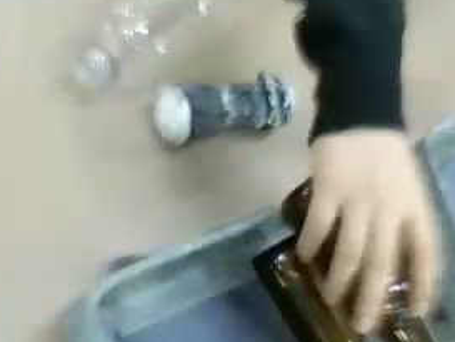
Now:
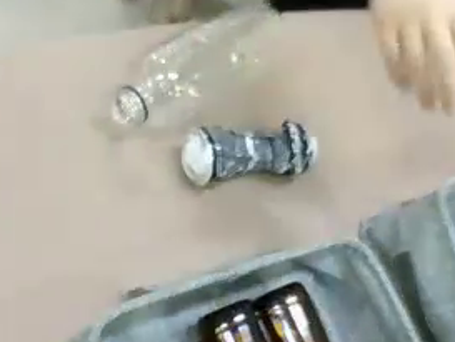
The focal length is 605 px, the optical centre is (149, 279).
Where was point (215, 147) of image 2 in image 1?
[192, 104]
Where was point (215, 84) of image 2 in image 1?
[183, 37]
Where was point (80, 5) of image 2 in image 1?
out of view
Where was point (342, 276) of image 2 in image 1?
hidden
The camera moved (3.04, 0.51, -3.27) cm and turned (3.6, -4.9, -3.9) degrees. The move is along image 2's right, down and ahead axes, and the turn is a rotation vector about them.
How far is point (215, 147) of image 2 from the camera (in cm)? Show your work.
Same point in image 1: (192, 104)
Lens distortion: too large to triangulate
Estimated depth ≈ 55.1 cm
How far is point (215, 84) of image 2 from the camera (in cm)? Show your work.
Same point in image 1: (183, 37)
Lens distortion: too large to triangulate
Estimated depth ≈ 65.2 cm
